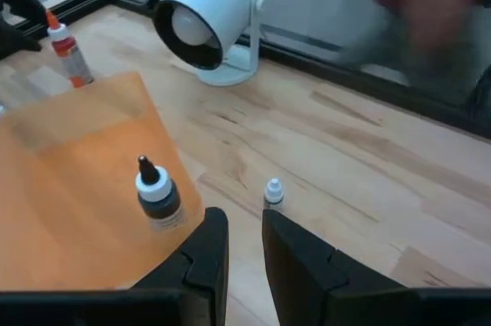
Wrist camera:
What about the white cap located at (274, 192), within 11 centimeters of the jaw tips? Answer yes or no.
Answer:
No.
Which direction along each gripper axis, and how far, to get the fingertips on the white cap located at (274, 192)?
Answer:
4.7 centimeters right, then 7.9 centimeters down, then 19.2 centimeters forward.
